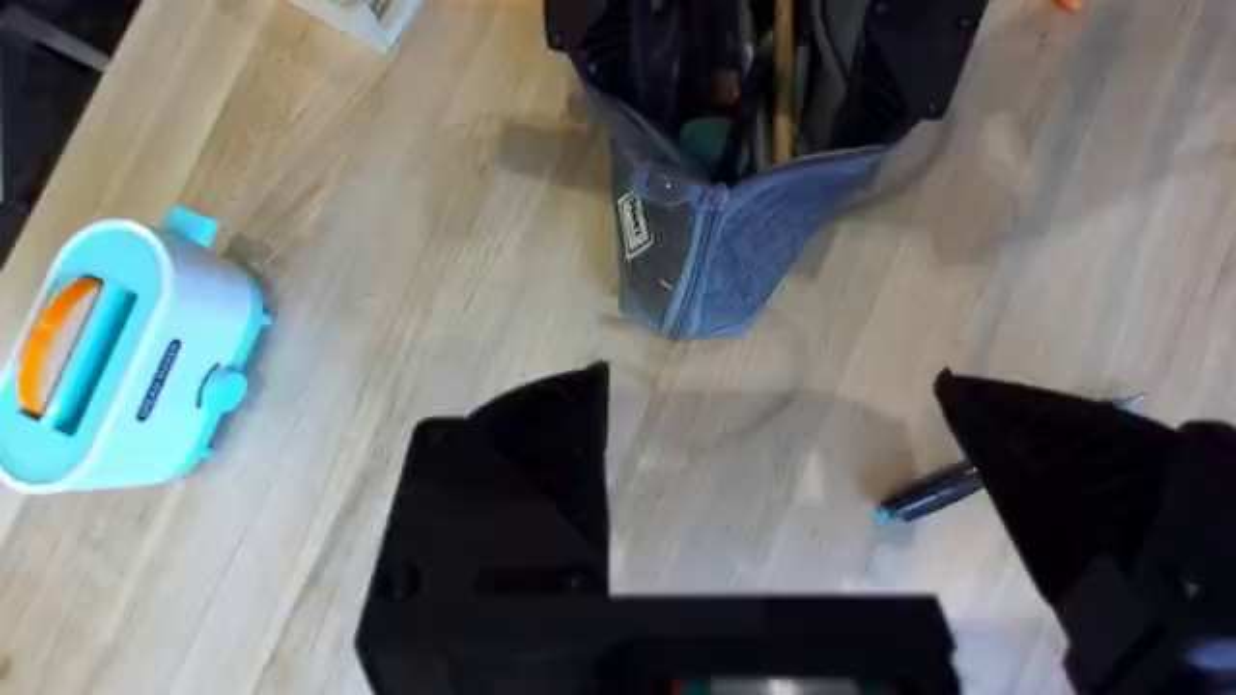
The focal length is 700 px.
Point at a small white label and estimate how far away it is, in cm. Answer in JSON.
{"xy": [638, 234], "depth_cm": 35.5}
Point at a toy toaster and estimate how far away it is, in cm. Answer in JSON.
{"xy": [109, 421], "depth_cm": 32.9}
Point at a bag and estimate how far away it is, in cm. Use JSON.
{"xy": [715, 232], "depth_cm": 30.8}
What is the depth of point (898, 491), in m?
0.37
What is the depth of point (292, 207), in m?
0.43
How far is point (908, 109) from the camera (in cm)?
28.2
